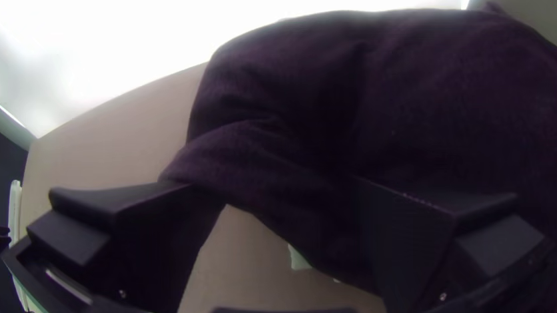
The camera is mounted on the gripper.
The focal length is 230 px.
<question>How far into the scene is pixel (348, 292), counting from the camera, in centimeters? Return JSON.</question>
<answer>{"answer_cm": 19}</answer>
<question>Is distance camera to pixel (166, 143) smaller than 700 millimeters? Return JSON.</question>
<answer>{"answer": true}</answer>
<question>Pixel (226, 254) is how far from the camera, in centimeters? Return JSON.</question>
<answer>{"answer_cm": 22}</answer>
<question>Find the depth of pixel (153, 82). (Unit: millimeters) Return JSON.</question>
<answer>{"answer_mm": 348}</answer>
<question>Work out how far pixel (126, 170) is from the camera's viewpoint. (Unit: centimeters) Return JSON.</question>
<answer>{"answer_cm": 30}</answer>
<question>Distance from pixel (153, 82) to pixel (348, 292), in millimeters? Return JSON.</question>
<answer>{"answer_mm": 420}</answer>
